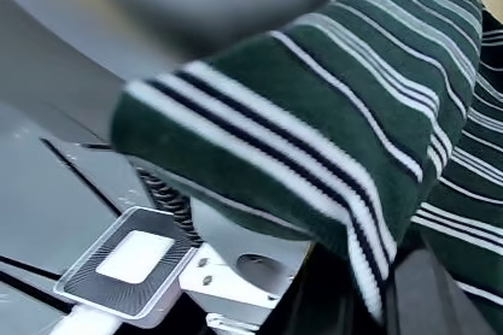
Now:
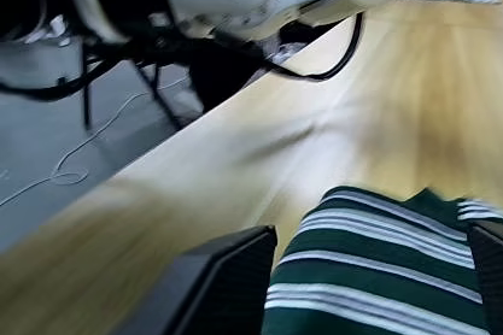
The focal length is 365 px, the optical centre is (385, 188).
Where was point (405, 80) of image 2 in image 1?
out of view
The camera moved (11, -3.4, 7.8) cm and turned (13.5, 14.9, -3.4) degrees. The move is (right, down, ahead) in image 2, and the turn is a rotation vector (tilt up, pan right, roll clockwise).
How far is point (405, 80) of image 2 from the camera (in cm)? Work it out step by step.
Same point in image 1: out of view, so can't triangulate
Estimated depth ≈ 41.1 cm
